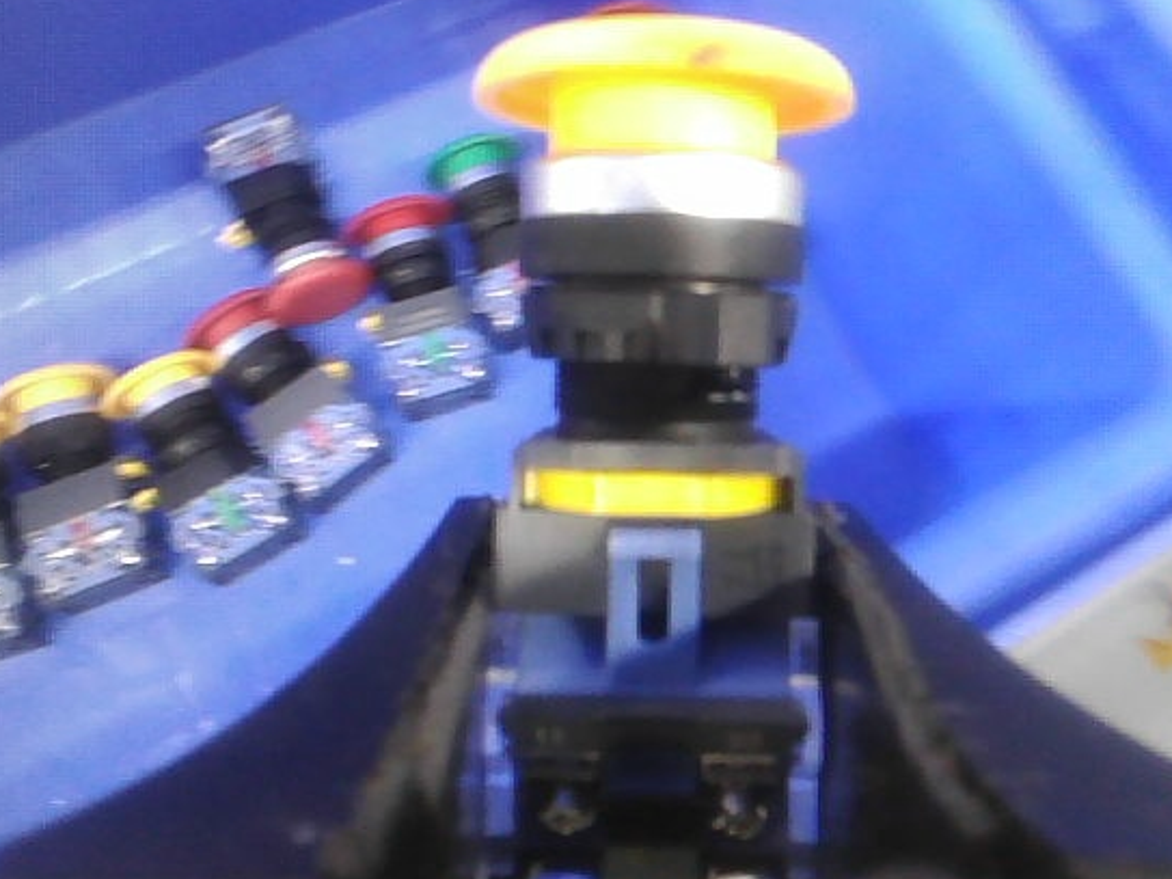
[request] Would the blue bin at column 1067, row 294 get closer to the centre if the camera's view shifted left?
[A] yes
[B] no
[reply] B
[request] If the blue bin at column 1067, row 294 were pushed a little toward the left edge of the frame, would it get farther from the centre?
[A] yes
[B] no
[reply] B
